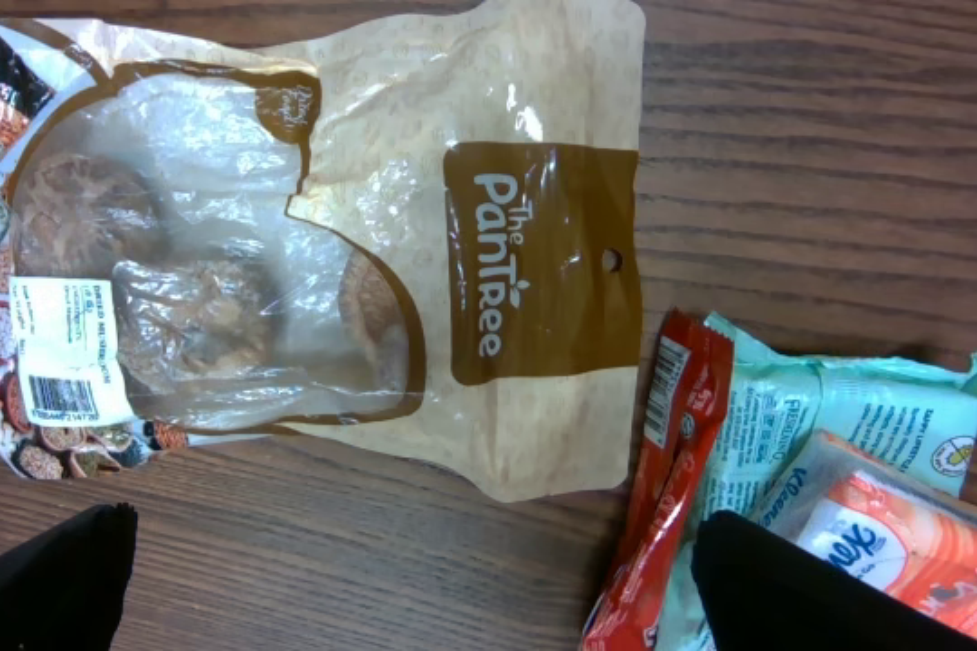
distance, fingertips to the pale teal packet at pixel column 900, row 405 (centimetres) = 14.5
